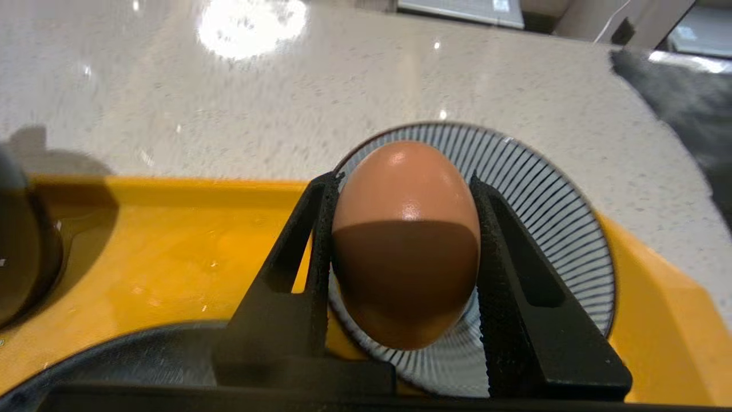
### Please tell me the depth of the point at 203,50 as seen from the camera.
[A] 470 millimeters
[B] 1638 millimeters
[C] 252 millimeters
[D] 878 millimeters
C

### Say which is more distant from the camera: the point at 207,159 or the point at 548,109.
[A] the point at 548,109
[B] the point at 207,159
A

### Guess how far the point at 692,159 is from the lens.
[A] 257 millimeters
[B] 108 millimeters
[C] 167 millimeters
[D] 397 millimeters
A

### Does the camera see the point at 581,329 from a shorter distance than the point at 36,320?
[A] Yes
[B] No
A

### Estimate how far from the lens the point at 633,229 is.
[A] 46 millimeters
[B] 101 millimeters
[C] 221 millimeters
C

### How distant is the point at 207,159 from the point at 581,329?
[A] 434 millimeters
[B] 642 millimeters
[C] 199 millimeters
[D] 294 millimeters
C

